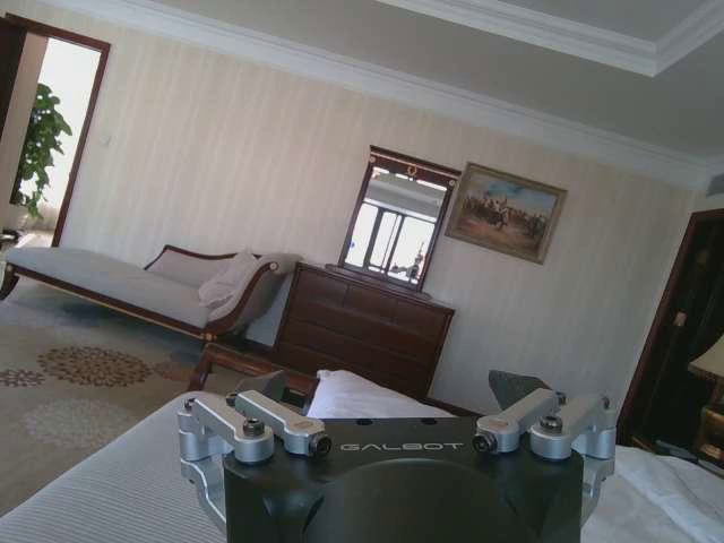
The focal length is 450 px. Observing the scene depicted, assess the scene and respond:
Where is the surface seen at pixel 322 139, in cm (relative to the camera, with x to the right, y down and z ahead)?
(-33.2, -110.9, 358.4)

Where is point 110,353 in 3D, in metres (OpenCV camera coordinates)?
(-1.577, 0.472, 2.749)

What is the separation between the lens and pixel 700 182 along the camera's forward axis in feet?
11.098

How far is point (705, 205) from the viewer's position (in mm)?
3292

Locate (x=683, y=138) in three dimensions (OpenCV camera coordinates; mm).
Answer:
(2253, -981, 3120)

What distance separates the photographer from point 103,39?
143.77 inches

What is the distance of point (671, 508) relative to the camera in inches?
52.43

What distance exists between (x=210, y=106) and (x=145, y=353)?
203.3 cm

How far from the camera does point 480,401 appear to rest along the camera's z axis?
11.781 ft

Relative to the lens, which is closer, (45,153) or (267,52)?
(267,52)

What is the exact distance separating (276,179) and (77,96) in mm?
1997

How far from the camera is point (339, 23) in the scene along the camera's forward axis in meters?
2.937

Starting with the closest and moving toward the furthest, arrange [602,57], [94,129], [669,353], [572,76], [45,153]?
[602,57]
[572,76]
[669,353]
[94,129]
[45,153]

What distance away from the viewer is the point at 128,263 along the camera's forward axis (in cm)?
372.6

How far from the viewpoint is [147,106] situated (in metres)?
3.660

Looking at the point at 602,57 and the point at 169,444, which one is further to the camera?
the point at 602,57

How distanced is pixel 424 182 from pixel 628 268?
172.9 centimetres

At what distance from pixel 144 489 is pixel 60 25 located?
13.805 ft

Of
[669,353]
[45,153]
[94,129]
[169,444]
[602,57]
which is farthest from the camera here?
[45,153]

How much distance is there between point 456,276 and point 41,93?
410.8 cm

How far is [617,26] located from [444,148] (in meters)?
1.411

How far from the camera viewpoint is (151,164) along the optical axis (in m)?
3.683

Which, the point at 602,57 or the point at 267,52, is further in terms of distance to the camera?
the point at 267,52
